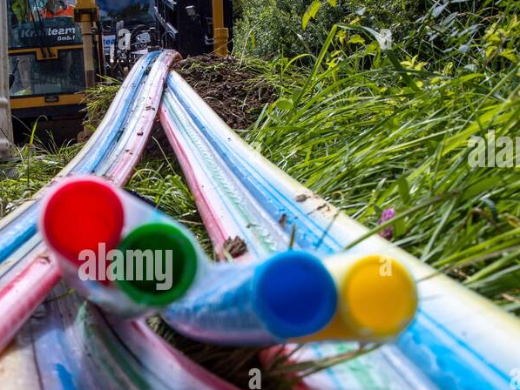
For a two-finger grasp, how wide is the blue striped pipe seen at (258, 302)? Measure in inches. Answer in a sentence.
Answer:
It measures about 0.9 inches.
